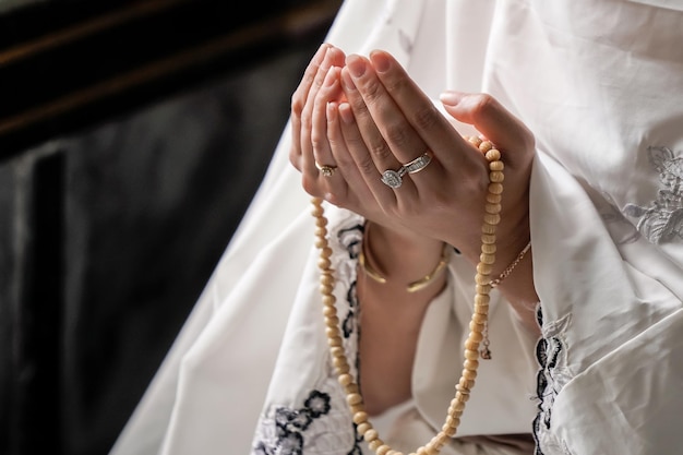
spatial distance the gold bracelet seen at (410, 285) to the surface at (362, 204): 0.103 meters
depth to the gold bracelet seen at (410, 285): 0.944 meters
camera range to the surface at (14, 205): 1.100 meters
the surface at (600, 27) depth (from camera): 0.821 meters
